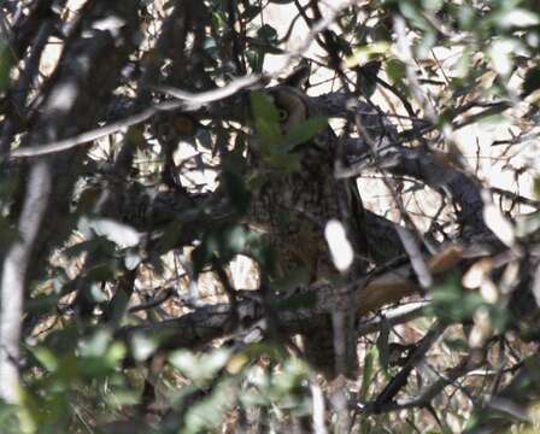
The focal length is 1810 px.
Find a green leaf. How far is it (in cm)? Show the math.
Position in the image: (368, 371)
Endpoints: (363, 399), (373, 346)
Size in the image = √((373 - 363)² + (399 - 346)²) = 54 px
Physical size ≈ 5.0 cm
Distance from the camera = focal length · physical size / size in the image = 1810 · 5.0 / 54 = 167.6 cm
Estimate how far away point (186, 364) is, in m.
1.428
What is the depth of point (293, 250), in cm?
240.3
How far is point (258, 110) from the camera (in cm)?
145.9
